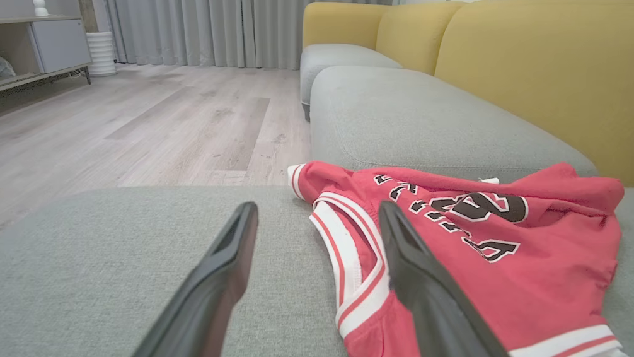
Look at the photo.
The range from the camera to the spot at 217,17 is 126.3 inches.
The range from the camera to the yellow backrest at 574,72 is 29.3 inches.
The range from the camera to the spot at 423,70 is 63.7 inches.
